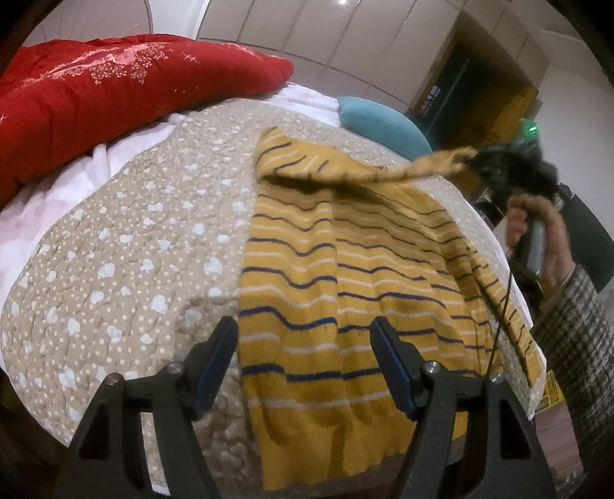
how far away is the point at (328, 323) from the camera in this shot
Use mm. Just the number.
166
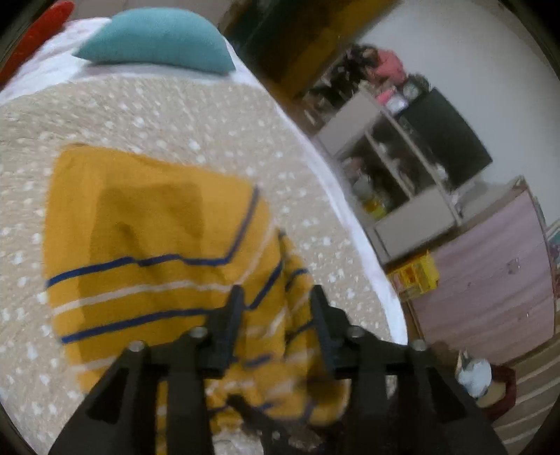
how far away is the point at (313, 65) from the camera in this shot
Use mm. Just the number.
1819
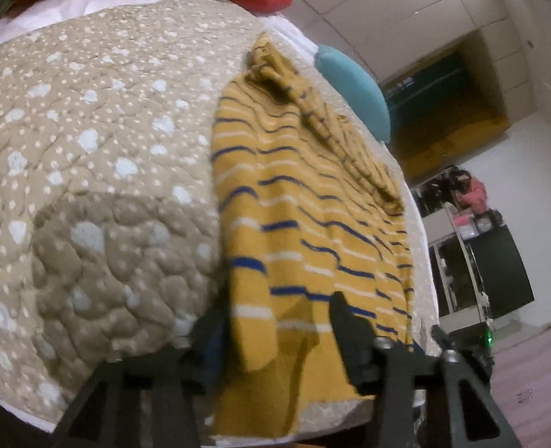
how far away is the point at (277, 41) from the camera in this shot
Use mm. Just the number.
446
